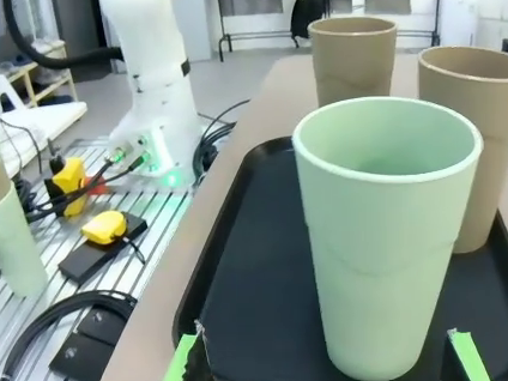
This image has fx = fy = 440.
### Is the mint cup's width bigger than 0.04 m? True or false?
True

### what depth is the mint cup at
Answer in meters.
0.180

